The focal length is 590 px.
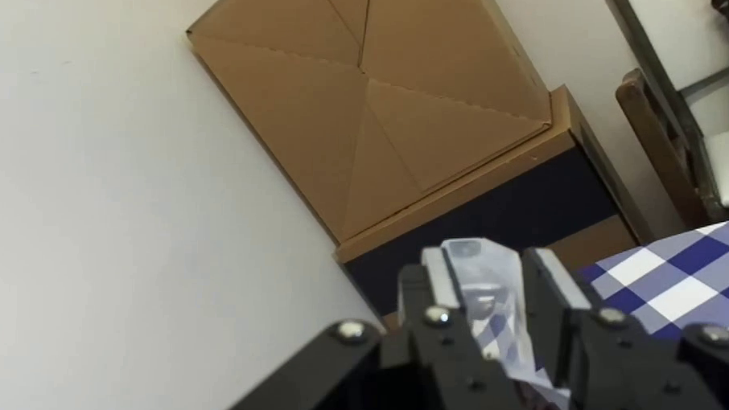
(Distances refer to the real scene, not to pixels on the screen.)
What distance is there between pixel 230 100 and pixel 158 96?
0.213 metres

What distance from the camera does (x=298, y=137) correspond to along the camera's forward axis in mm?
1234

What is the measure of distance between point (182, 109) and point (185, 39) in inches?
7.84

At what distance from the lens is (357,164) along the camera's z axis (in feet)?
4.012

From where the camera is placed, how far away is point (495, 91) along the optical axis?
1.077m

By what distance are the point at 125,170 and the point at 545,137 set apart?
27.98 inches

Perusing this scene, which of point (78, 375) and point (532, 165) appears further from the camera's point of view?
point (532, 165)

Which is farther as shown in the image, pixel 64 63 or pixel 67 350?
pixel 64 63

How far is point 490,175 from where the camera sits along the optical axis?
1.116m

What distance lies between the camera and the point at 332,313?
1.191 m

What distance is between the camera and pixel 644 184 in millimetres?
1312

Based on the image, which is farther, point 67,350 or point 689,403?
point 67,350

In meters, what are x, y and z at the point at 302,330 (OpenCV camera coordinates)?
(-0.114, 0.230, 1.079)

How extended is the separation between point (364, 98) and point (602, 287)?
680 millimetres

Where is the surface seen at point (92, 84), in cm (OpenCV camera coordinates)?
(-42.0, -18.7, 92.9)

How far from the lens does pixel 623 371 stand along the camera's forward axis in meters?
0.103

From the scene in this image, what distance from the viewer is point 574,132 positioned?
3.391 feet

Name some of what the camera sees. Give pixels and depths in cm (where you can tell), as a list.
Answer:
- cardboard box (378, 84): 113.7 cm
- cup (486, 309)
